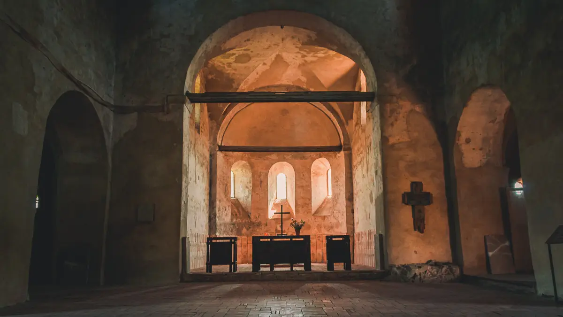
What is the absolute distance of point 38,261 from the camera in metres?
8.89

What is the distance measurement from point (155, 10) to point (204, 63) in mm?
1525

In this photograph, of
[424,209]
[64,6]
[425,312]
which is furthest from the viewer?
[424,209]

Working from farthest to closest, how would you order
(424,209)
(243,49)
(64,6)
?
(243,49) > (424,209) > (64,6)

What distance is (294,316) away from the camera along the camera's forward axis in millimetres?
4562

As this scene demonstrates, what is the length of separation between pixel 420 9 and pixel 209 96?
5.04 meters

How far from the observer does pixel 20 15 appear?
611cm

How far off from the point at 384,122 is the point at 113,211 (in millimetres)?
5856

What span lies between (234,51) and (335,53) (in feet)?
9.61

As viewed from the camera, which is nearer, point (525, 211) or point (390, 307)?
point (390, 307)

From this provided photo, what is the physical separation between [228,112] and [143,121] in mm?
6188

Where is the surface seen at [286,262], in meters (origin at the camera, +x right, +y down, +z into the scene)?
(0.11, 2.24, 9.43)

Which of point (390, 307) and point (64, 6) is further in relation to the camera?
point (64, 6)

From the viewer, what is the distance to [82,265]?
8.34 meters

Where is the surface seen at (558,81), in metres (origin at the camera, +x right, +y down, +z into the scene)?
(3.58, -0.99, 5.66)

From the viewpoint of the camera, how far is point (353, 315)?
457 centimetres

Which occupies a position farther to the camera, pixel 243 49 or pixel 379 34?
pixel 243 49

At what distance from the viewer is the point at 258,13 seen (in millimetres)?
9617

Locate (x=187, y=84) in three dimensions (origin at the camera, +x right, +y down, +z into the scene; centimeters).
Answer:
(-204, -161, 954)

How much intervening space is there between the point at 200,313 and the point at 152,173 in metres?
4.68

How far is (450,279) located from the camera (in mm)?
8250

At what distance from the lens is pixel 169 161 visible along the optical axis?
29.4ft

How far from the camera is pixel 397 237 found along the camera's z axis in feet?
28.5
